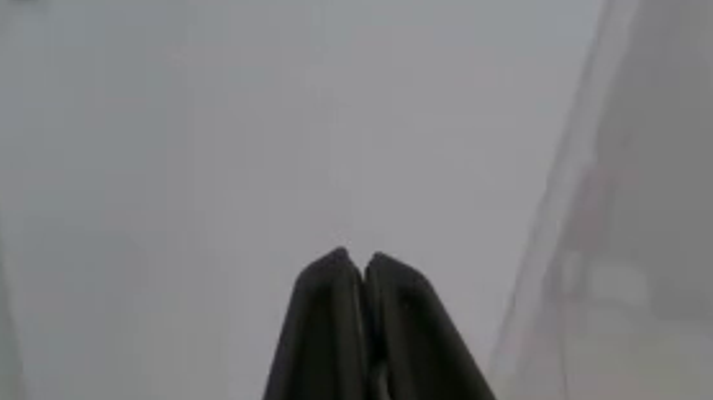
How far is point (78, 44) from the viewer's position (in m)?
0.567

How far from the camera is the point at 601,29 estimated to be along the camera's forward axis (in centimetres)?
51.0

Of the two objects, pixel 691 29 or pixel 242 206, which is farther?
pixel 691 29

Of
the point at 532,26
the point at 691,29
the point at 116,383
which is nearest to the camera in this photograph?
the point at 532,26

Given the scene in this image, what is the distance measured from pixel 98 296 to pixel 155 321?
0.171 ft

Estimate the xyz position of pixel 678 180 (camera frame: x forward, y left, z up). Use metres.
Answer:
(1.235, -0.459, 0.024)

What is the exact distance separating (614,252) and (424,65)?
2.873 ft

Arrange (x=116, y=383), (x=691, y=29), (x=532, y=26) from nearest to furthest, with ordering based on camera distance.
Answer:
1. (x=532, y=26)
2. (x=116, y=383)
3. (x=691, y=29)

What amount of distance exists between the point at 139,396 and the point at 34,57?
33.1 cm

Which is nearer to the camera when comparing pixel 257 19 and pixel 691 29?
pixel 257 19

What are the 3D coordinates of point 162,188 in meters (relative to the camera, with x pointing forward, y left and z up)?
(0.619, 0.144, 0.008)

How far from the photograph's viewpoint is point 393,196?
1.931ft

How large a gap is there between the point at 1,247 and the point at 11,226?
0.032 meters

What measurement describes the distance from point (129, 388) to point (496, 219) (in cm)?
38.4

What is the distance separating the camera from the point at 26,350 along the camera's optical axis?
753 millimetres

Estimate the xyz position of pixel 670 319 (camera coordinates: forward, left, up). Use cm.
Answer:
(118.2, -43.8, -16.9)

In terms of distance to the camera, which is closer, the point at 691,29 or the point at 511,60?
the point at 511,60

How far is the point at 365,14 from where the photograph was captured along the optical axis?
0.523 metres

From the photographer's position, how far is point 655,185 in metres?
1.246

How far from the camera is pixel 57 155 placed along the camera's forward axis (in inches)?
24.49

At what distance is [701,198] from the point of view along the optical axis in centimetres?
124.6

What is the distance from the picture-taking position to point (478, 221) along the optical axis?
58.7 cm

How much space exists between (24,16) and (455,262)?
13.40 inches
